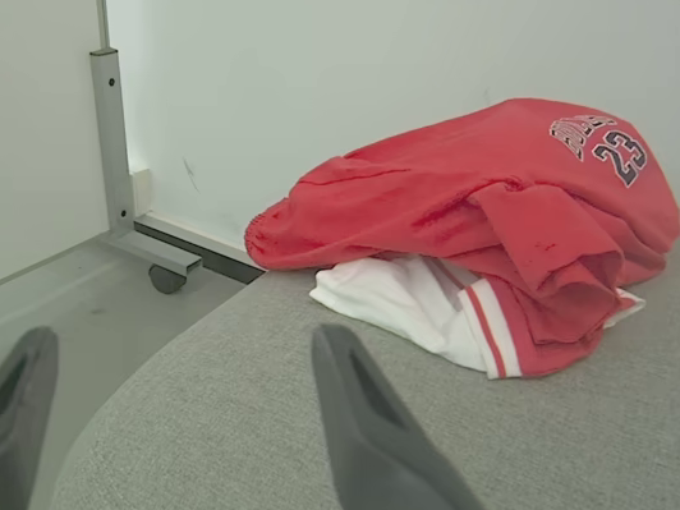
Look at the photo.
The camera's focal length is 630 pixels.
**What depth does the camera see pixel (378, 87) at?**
About 33.5 inches.

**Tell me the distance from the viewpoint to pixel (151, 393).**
About 13.0 inches.

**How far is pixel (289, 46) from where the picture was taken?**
About 34.8 inches.

